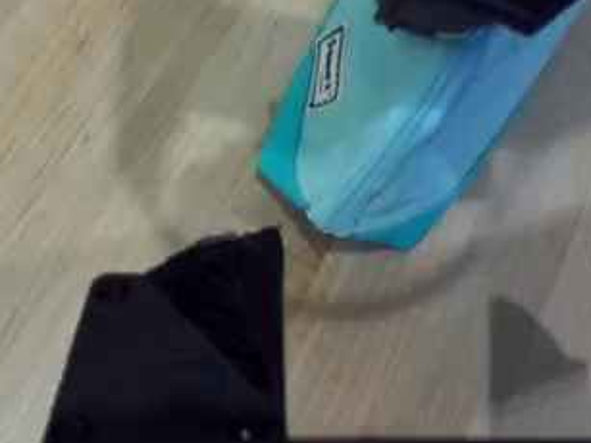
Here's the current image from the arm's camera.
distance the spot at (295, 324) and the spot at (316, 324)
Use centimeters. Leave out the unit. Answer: 0.9
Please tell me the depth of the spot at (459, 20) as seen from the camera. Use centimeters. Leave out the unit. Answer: 17.5
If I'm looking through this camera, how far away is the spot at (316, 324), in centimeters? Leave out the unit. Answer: 28.4
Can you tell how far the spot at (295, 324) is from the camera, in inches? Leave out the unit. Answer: 11.2
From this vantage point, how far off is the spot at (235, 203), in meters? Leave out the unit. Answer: 0.299
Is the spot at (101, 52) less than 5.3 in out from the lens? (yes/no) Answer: no
